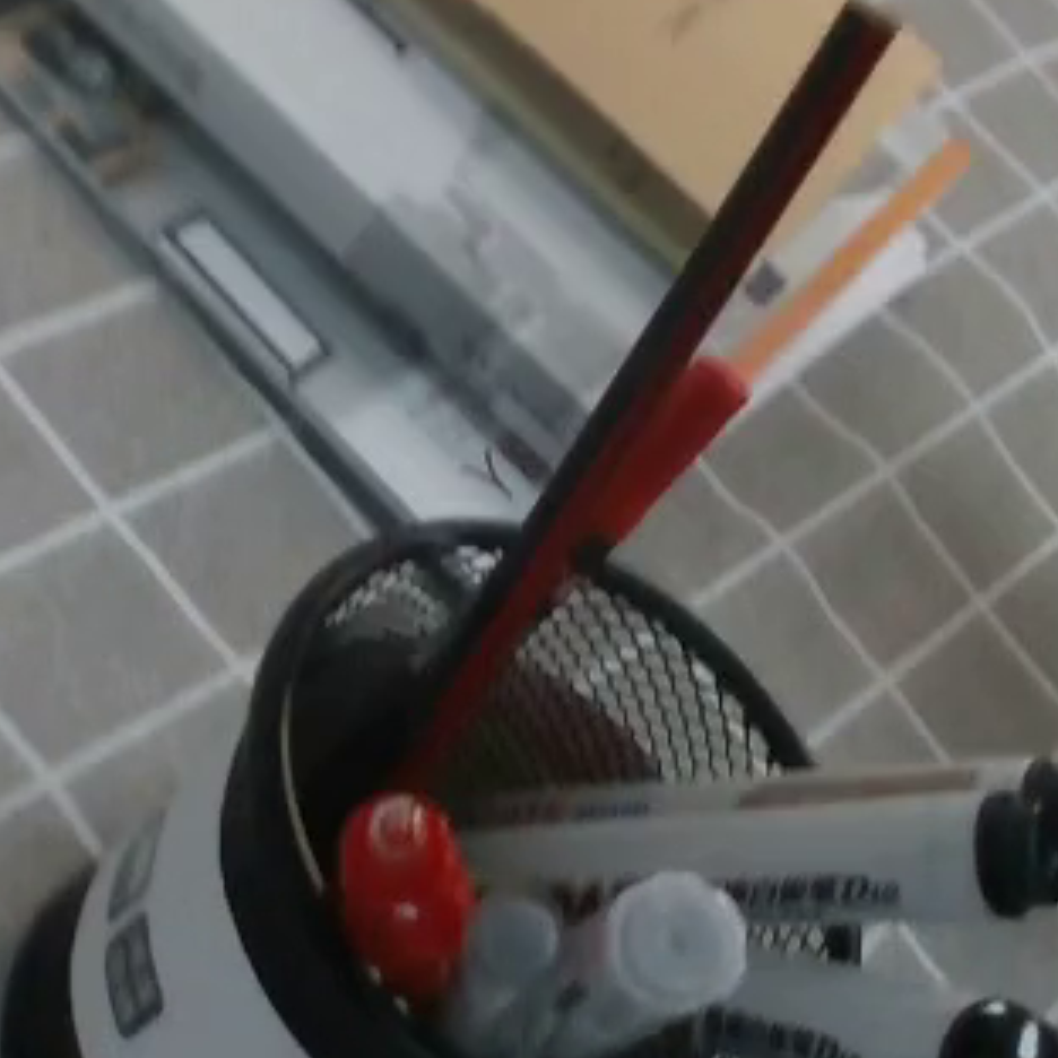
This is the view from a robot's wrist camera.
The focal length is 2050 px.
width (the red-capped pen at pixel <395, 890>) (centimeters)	1.5
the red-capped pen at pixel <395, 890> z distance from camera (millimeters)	228
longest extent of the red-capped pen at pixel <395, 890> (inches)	0.9
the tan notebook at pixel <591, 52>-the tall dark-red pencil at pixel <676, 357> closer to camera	tall dark-red pencil
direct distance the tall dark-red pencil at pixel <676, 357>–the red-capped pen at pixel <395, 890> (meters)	0.072
